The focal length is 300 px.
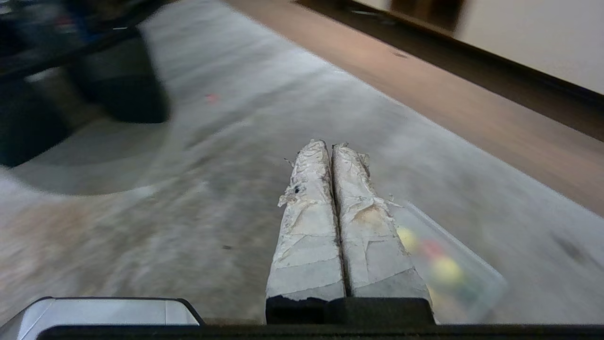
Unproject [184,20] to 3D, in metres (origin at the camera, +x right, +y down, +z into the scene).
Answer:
(-0.667, -0.850, 1.684)

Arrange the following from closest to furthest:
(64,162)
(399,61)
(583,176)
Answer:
1. (583,176)
2. (64,162)
3. (399,61)

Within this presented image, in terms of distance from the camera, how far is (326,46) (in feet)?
4.640

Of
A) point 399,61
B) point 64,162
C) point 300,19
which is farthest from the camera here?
point 300,19

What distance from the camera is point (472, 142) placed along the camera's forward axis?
97.2cm

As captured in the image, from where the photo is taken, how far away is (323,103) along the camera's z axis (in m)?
1.129

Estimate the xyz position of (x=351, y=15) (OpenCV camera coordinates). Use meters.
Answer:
(0.256, -0.837, 1.612)

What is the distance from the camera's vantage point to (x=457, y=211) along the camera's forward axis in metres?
0.804

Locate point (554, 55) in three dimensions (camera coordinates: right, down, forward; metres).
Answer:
(0.815, -0.377, 0.971)

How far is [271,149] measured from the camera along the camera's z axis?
0.986 metres

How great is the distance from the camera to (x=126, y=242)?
79.3cm

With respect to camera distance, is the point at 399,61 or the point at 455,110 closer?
the point at 455,110

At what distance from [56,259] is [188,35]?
1.215m

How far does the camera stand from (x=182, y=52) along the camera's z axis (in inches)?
56.85

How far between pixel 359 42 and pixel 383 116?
553mm

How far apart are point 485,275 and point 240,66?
1.174m

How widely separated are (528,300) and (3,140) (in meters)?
1.494

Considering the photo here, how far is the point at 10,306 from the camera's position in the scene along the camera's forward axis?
0.702 metres

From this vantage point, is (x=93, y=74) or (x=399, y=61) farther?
(x=399, y=61)

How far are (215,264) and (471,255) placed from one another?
0.595 metres

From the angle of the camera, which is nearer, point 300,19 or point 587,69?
point 587,69

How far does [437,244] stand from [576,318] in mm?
299

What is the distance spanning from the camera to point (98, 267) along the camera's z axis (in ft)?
2.470
